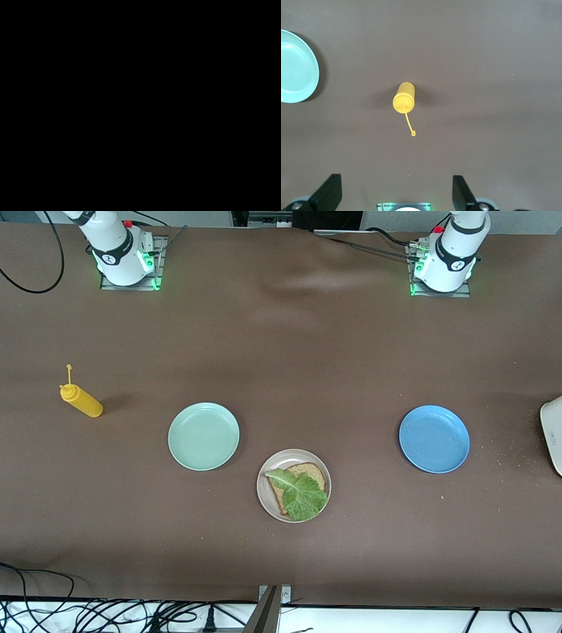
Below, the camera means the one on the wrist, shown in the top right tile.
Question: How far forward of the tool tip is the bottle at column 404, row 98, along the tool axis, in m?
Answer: 0.252 metres

